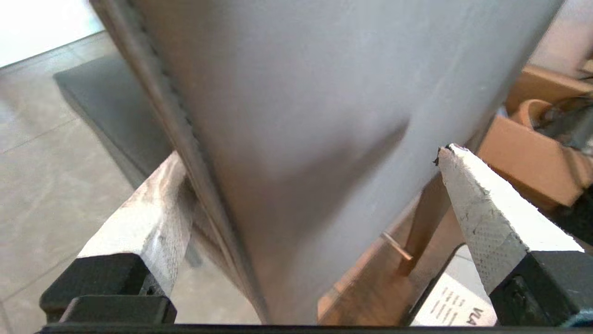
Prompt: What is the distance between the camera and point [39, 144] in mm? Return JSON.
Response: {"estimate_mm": 1120}

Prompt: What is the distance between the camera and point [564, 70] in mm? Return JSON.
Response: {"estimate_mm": 886}

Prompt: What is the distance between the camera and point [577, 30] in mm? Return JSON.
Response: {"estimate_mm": 824}

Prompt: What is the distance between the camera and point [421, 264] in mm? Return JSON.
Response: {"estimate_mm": 788}

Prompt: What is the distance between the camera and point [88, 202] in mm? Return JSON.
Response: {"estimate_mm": 935}

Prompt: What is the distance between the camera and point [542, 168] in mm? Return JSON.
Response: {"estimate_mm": 729}

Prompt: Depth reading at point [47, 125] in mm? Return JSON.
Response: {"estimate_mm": 1192}

